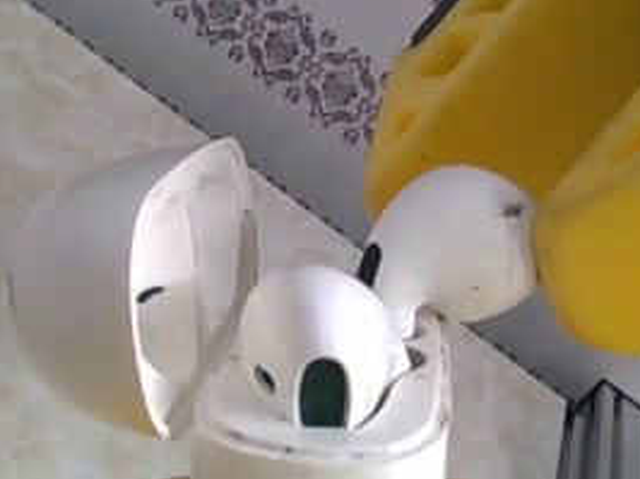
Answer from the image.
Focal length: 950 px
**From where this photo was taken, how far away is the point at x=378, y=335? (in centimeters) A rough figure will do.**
approximately 8 centimeters

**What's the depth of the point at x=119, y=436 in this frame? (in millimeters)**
approximately 431 millimeters

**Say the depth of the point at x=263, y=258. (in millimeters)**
approximately 634 millimeters

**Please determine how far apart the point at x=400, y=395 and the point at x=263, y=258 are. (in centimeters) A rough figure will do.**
approximately 56 centimeters

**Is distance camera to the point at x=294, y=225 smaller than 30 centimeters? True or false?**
false

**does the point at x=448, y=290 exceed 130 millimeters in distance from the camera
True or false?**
false

